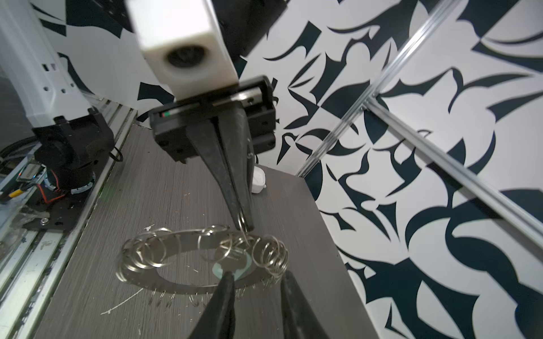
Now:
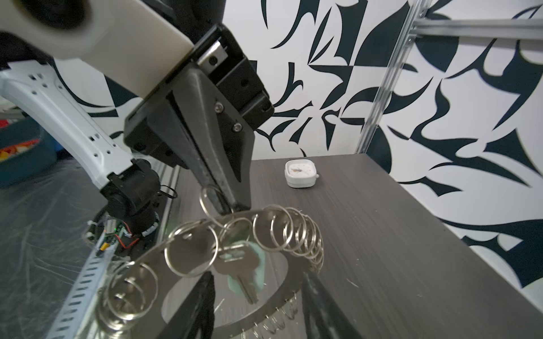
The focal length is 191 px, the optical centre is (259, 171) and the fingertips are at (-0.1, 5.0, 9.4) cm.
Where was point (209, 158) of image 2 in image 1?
[238, 186]
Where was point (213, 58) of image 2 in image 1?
[251, 99]
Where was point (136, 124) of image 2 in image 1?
[172, 128]
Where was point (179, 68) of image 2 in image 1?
[223, 95]
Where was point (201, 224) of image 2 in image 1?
[227, 230]
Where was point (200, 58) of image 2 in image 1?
[241, 92]
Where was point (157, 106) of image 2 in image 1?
[199, 122]
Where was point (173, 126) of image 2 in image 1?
[212, 147]
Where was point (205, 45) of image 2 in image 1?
[249, 86]
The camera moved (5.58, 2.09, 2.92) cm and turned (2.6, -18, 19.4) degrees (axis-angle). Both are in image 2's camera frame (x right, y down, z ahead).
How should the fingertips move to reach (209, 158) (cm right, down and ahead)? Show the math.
In image 1: (238, 186)
Lens distortion: small
With the camera's turn undone = (238, 186) rotated by (-2.6, 18, -19.4) degrees = (305, 191)
Shift in x = 305 − 209 = 96 px
Pixels from centre = 305 − 259 = 46 px
Depth = (focal length × move right − pixels from centre × move ahead) / shift = (191 × 5.58 − 46 × 2.92) / 96 = (1065.78 − 134.32) / 96 = 931.46 / 96 = 9.7 cm
Right of the camera = (x − centre x) × depth / focal length = (209 − 259) × 9.7 / 191 = -2.5 cm
Down from the camera = (y − centre y) × depth / focal length = (158 − 171) × 9.7 / 191 = -0.7 cm
From the fingertips = (right, down, depth) − fingertips = (-2.5, -0.7, 9.7) − (-0.1, 5.0, 9.4) = (-2.4, -5.7, 0.3) cm
Between the fingers? no
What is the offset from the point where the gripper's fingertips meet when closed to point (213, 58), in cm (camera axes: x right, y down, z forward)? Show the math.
In image 1: (251, 99)
Lens distortion: small
With the camera's turn undone = (251, 99) rotated by (-2.6, 18, -19.4) degrees = (288, 104)
Shift in x = 288 − 213 = 75 px
Pixels from centre = 288 − 259 = 29 px
Depth = (focal length × move right − pixels from centre × move ahead) / shift = (191 × 5.58 − 29 × 2.92) / 75 = (1065.78 − 84.68) / 75 = 981.1 / 75 = 13.1 cm
Right of the camera ≈ -3.1 cm
Down from the camera ≈ -7.3 cm
From the fingertips = (right, down, depth) − fingertips = (-3.1, -7.3, 13.1) − (-0.1, 5.0, 9.4) = (-3.0, -12.3, 3.7) cm
Between the fingers? no
